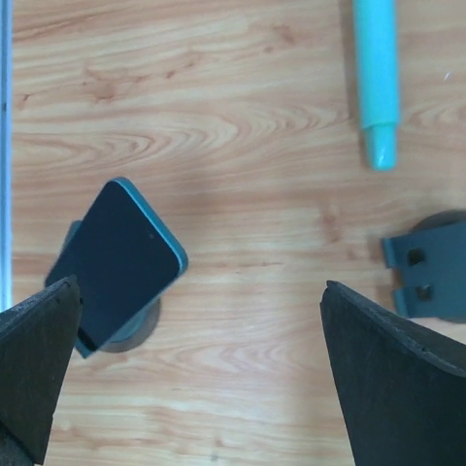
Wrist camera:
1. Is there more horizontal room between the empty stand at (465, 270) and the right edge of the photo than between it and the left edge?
no
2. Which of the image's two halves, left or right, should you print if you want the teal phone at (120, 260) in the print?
left
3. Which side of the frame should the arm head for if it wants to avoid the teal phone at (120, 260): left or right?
right
